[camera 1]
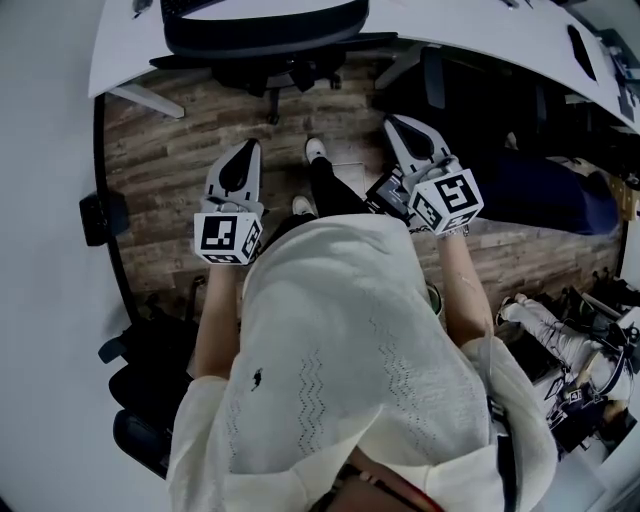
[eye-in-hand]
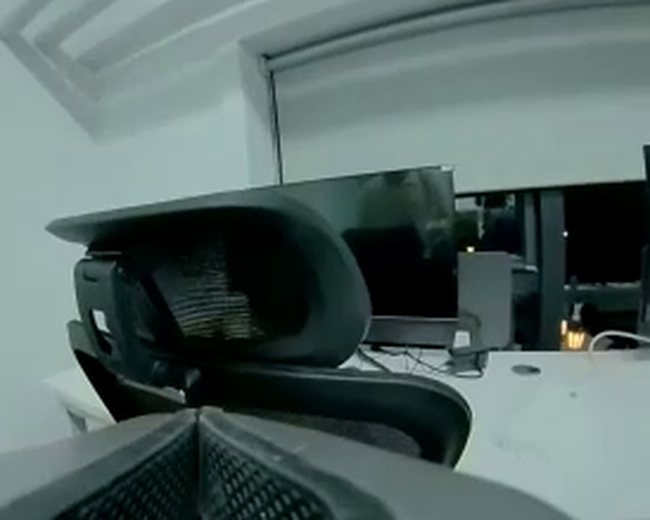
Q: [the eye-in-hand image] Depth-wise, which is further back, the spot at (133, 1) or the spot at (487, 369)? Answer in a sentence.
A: The spot at (133, 1) lies farther out.
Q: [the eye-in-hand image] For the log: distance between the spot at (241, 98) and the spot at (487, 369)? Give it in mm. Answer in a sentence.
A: It's about 1097 millimetres.
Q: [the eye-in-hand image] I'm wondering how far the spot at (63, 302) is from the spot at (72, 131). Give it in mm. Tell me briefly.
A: Somewhere around 782 millimetres.
